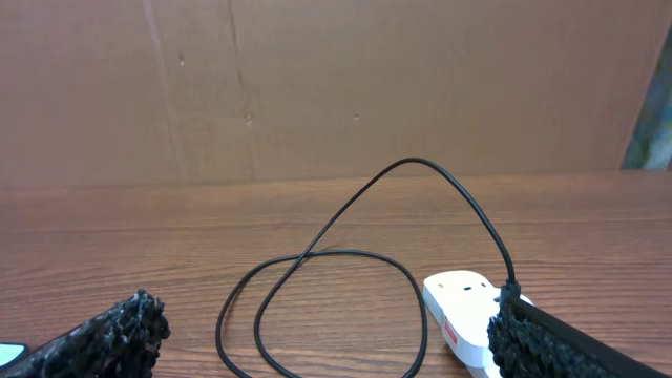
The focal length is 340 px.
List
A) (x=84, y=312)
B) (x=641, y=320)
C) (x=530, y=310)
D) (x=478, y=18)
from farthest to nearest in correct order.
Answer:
(x=478, y=18)
(x=84, y=312)
(x=641, y=320)
(x=530, y=310)

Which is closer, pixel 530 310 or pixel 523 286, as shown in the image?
pixel 530 310

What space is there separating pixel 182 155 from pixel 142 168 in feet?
0.29

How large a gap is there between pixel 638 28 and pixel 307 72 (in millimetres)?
522

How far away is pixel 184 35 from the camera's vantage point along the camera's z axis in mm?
562

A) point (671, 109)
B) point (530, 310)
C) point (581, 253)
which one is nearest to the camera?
point (530, 310)

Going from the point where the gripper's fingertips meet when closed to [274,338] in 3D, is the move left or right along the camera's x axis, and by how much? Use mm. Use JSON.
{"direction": "left", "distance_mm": 54}

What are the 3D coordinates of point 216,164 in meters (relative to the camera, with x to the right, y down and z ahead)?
(-0.221, -0.045, 0.649)

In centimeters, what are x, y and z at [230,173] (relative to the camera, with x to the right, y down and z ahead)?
(-19.7, -2.7, 65.6)

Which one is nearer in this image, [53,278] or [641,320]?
[641,320]

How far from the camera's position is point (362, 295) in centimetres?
35.8

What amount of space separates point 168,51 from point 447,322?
586 millimetres

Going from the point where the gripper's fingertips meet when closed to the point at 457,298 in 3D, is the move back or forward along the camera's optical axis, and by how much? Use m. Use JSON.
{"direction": "forward", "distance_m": 0.214}

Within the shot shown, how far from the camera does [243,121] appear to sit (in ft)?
2.02

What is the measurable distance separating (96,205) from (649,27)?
95.6 centimetres

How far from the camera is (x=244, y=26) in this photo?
0.55m

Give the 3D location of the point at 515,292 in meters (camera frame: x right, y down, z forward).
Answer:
(0.131, 0.075, 0.243)

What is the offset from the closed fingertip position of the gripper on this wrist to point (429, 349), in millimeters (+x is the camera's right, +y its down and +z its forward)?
(84, 105, 198)

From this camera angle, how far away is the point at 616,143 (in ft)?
1.96

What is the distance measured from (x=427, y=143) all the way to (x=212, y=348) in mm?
473

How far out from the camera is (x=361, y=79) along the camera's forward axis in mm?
576

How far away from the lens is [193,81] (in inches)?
23.27

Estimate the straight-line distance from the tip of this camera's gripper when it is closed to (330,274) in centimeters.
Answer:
30.4

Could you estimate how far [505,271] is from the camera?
377 mm

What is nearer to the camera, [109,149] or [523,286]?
[523,286]

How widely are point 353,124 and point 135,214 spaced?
0.40 meters

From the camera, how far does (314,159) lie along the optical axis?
0.64m
